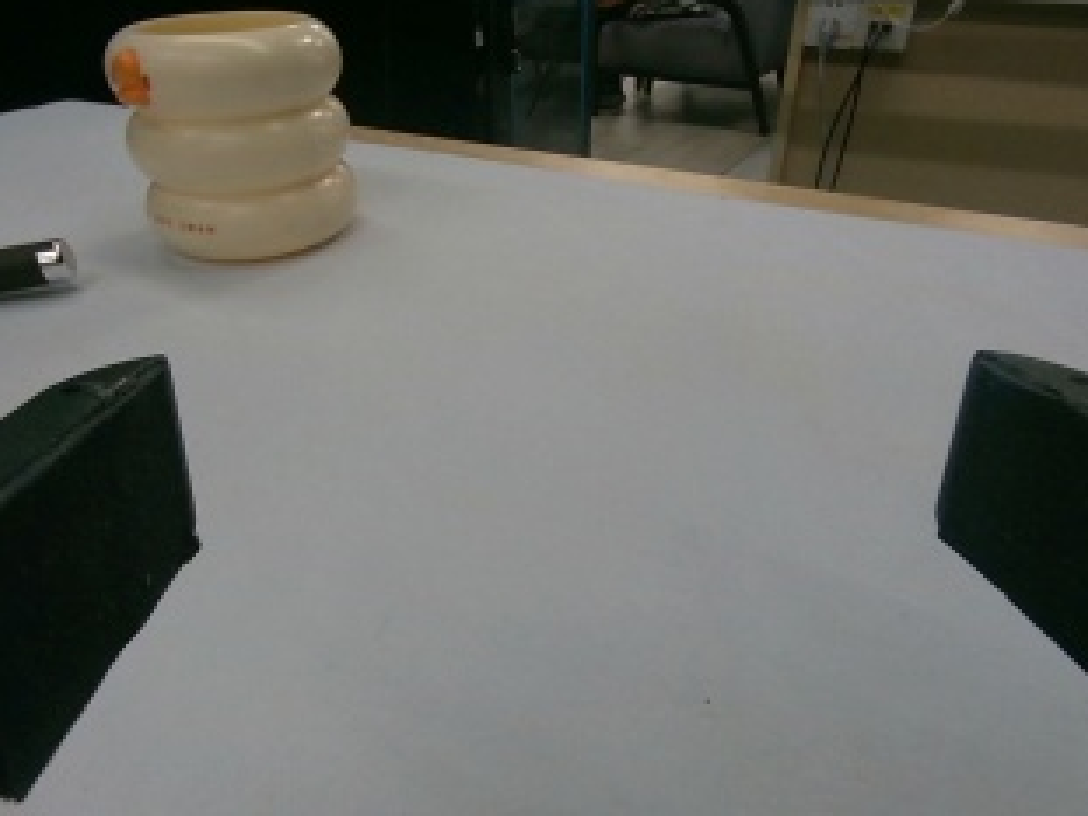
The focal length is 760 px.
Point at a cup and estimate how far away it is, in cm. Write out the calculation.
Position in the image: (225, 75)
Edge pixels: (129, 147), (348, 121)
Apparent size = √((348 - 129)² + (147 - 121)²) = 221 px
True size ≈ 9.7 cm
Depth = focal length × true size / apparent size = 760 × 9.7 / 221 = 33.4 cm
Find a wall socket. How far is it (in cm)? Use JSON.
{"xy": [841, 15], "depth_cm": 133.8}
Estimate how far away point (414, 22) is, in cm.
141.5
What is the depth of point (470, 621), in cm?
17.7
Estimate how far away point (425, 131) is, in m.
1.53
